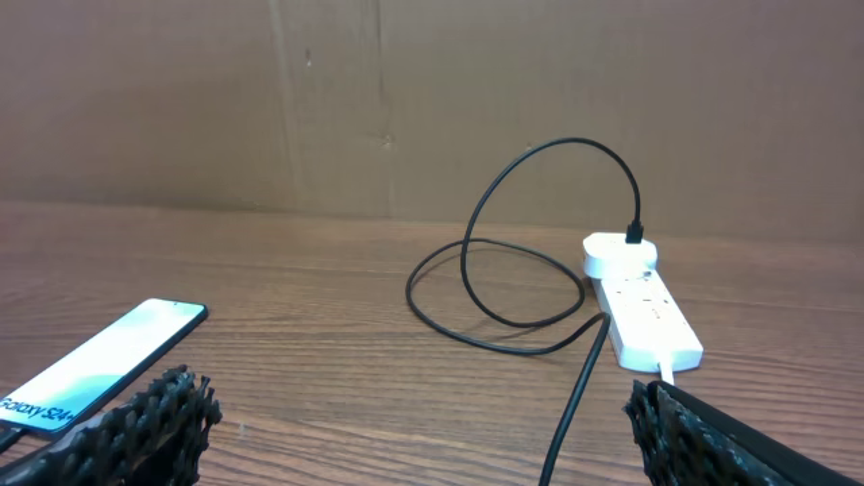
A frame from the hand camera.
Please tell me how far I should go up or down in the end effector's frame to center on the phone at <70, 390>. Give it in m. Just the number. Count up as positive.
-0.175

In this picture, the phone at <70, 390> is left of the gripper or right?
left

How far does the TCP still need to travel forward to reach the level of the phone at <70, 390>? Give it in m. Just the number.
0.185

